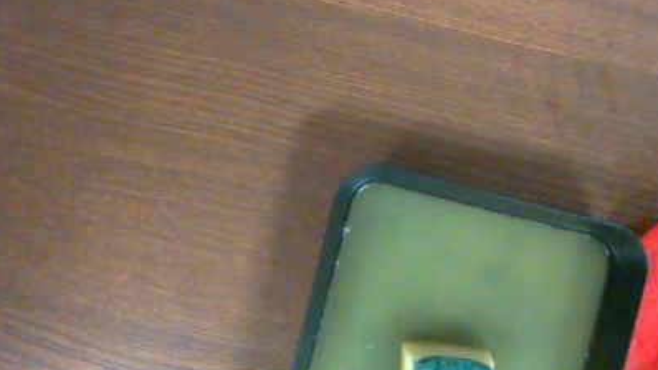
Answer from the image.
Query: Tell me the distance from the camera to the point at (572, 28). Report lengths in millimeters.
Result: 348
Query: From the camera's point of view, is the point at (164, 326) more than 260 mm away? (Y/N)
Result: Y.
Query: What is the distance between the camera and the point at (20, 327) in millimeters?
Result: 365
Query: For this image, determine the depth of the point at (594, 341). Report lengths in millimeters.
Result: 322
